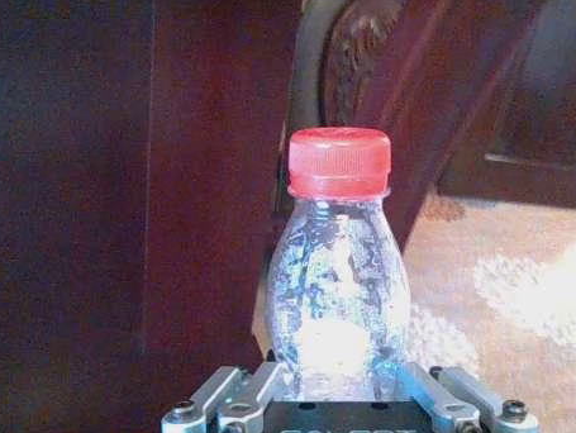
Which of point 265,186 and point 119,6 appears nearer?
point 119,6

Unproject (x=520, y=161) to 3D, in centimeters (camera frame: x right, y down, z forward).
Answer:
(89.3, -21.0, 187.5)

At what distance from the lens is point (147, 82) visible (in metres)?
0.648

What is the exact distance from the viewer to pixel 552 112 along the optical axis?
5.928 ft

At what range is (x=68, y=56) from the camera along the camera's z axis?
1.998 feet

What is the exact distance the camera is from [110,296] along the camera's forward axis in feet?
2.429

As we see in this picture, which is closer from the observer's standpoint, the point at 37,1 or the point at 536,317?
the point at 37,1

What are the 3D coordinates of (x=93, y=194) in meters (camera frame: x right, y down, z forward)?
(-0.262, -0.029, 0.679)

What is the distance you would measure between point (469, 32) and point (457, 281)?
1122 mm

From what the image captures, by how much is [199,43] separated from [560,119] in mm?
1633

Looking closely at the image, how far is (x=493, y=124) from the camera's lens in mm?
1806

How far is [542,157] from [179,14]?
5.499ft

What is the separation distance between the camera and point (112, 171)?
67.5 cm

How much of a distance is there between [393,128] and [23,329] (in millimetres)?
638

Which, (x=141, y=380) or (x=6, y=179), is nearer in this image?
(x=6, y=179)

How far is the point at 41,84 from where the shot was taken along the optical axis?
611 millimetres

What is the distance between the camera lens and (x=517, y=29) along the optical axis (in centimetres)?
28.8

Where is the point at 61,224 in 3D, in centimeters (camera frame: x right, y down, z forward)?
(-30.6, 1.2, 67.9)

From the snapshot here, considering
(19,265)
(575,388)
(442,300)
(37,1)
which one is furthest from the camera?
(442,300)

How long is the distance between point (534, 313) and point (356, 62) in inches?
30.14

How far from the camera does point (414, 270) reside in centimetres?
132.3

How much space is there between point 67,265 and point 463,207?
1.462 m

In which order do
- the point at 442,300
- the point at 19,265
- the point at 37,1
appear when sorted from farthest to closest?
the point at 442,300
the point at 19,265
the point at 37,1
